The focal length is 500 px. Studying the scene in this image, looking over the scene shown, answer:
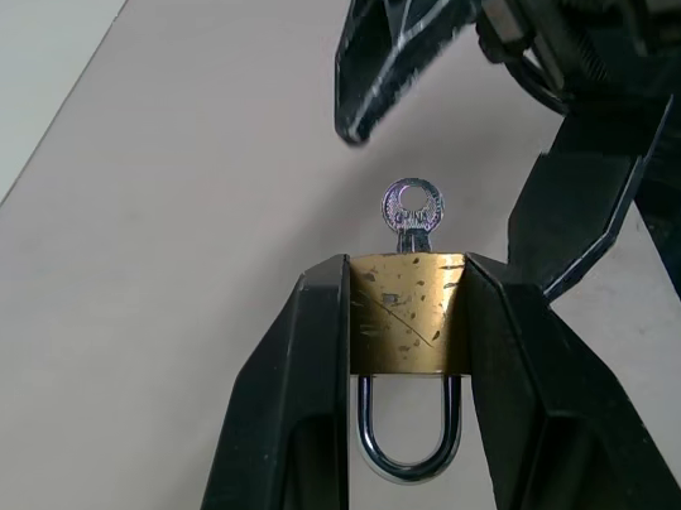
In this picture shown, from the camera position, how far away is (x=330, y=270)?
0.094 m

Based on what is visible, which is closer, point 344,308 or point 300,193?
point 344,308

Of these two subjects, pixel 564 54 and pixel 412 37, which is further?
pixel 564 54

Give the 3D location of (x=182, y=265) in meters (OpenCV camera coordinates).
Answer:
(-0.082, 0.005, 0.262)

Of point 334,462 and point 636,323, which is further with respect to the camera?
point 636,323

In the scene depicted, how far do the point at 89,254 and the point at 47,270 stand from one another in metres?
0.020

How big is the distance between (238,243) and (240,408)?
212 mm

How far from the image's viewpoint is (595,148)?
0.133m

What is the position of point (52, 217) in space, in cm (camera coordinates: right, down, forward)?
(-15.7, -2.1, 27.5)

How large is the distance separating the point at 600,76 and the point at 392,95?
0.298ft

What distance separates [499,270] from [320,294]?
0.033m

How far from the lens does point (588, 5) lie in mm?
115

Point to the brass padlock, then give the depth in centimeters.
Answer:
[408,311], 9.6 centimeters

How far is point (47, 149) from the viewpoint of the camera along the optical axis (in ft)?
1.010

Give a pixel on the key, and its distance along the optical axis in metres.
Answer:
(411, 211), 0.114 metres

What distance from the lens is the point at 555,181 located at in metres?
0.134

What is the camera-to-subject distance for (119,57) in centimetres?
37.4

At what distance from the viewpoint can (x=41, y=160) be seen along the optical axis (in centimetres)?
30.1

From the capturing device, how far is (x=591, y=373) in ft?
0.216
